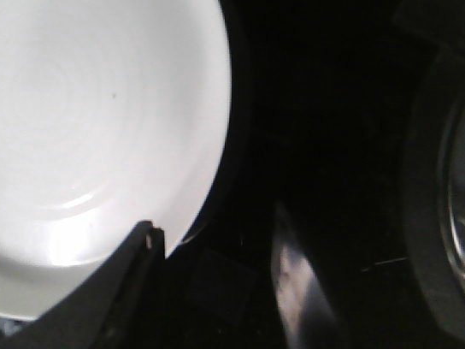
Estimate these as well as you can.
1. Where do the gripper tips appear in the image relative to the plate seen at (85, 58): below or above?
Below.
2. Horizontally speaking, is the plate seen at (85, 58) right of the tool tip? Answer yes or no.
No.
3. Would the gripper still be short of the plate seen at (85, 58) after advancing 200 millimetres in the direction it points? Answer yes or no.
No.
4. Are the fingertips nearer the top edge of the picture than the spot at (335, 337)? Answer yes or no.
Yes.
